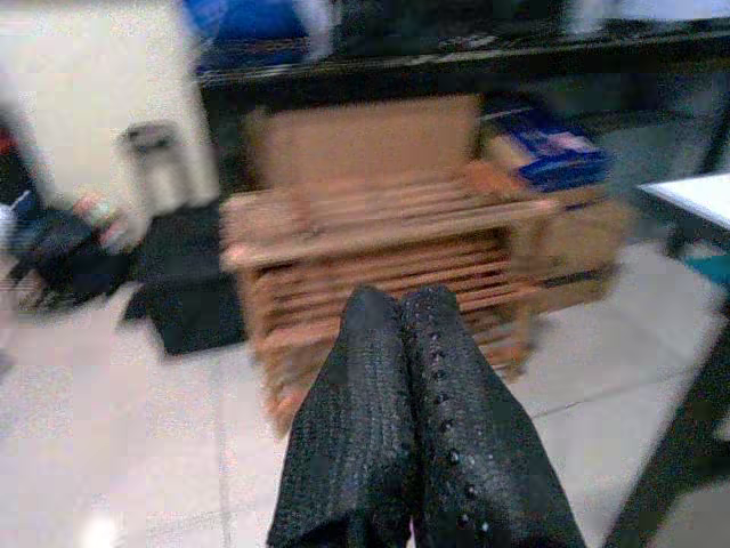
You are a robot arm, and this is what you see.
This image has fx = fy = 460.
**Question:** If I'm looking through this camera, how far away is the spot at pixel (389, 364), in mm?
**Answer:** Maybe 70 mm.

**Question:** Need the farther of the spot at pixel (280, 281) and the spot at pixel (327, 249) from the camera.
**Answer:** The spot at pixel (280, 281) is farther.

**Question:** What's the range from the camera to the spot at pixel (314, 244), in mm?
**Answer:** It's about 772 mm away.

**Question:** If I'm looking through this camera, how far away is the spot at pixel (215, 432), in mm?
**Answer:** Somewhere near 969 mm.

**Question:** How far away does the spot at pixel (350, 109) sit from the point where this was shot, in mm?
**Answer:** I'd say 913 mm.

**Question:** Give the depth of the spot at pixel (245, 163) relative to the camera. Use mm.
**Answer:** Somewhere near 913 mm.

